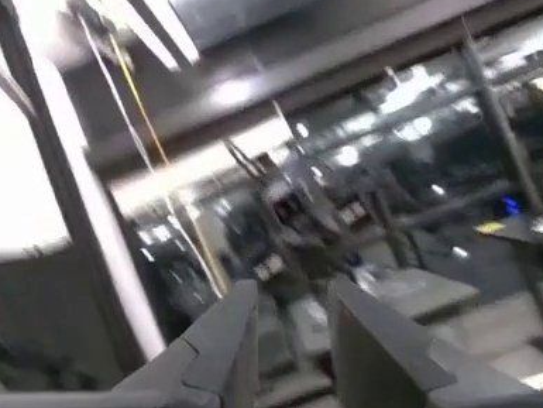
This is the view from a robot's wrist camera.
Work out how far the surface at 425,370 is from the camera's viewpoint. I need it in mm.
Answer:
64 millimeters.
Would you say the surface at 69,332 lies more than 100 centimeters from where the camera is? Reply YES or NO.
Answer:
YES
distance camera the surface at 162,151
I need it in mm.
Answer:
About 3723 millimeters from the camera.
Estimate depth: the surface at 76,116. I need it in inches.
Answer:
I'd say 148.2 inches.
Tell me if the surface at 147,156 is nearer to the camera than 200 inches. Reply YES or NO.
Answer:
YES
